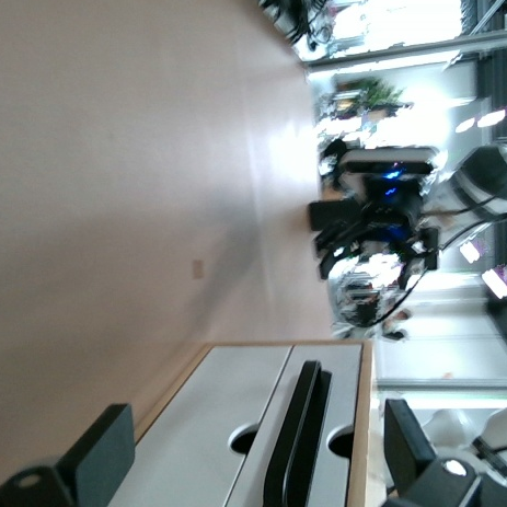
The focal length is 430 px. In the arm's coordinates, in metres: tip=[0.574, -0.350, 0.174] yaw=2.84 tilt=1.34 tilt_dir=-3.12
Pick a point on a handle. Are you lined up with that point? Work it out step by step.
Handle: pixel (302, 435)
Spot straight below the gripper: left of the picture
Gap right in the picture ≈ 0.191 m
Gap up in the picture ≈ -0.046 m
Picture right, in the arm's axes = (cos(yaw), sin(yaw)) = (cos(2.84), sin(2.84)) = (-0.955, 0.297)
Picture up, in the arm's axes = (-sin(yaw), cos(yaw)) = (-0.297, -0.955)
Move = gap right * picture right + gap up * picture up = 0.191 * (-0.955, 0.297) + (-0.046) * (-0.297, -0.955) = (-0.169, 0.101) m
Goal = tip + move = (0.574, -0.350) + (-0.169, 0.101) = (0.405, -0.249) m
Length of the move = sqrt((-0.169)^2 + 0.101^2) = 0.197 m
Lined up (within 0.02 m)? 0.197 >= 0.02, so no
